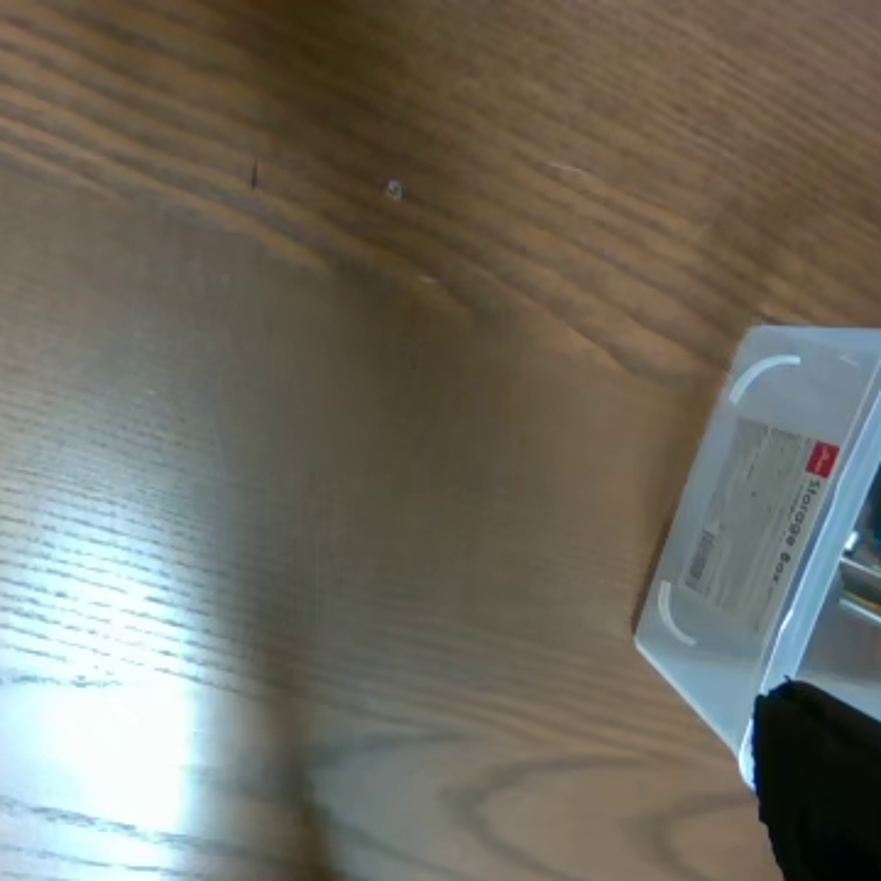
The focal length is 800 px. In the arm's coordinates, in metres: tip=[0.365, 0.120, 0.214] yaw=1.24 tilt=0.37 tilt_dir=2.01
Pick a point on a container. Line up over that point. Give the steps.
Container: at (762, 539)
Where the gripper would land: (219, 415)
Offset right in the image ≈ 0.202 m
Offset up in the image ≈ -0.046 m
Image right, in the arm's axes = (cos(yaw), sin(yaw)) = (cos(1.24), sin(1.24)) = (0.325, 0.946)
Image up, in the arm's axes = (-sin(yaw), cos(yaw)) = (-0.946, 0.325)
Move = offset right × image right + offset up × image up = 0.202 × (0.325, 0.946) + (-0.046) × (-0.946, 0.325) = (0.109, 0.176) m
New position = tip + move = (0.365, 0.120) + (0.109, 0.176) = (0.474, 0.296) m
Distance to move = √(0.109² + 0.176²) = 0.207 m
Lined up before moving (within 0.02 m)? 0.207 ≥ 0.02, so no
